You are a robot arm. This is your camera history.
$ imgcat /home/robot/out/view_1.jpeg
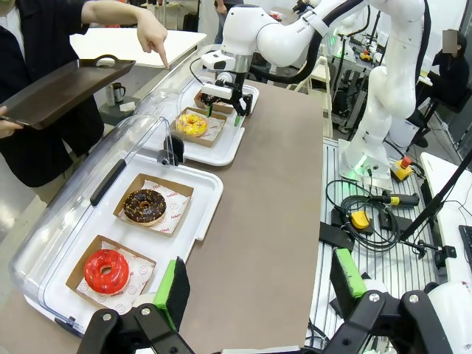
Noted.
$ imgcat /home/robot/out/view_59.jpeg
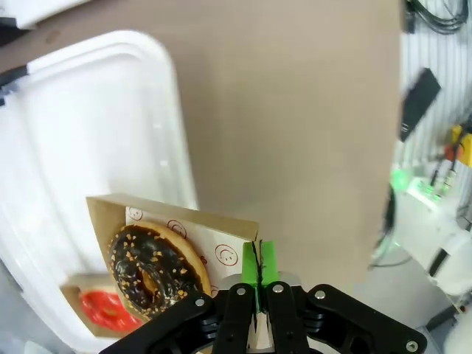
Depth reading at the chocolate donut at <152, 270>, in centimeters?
15.6
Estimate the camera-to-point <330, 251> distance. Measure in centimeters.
35.1
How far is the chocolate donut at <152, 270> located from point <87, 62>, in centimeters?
17.0
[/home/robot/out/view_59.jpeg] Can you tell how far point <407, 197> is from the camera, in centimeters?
47.5
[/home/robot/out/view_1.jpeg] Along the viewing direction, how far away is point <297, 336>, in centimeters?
43.4
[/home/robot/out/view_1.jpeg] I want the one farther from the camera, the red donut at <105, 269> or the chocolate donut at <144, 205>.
chocolate donut
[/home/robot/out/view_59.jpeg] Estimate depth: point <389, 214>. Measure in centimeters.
48.5
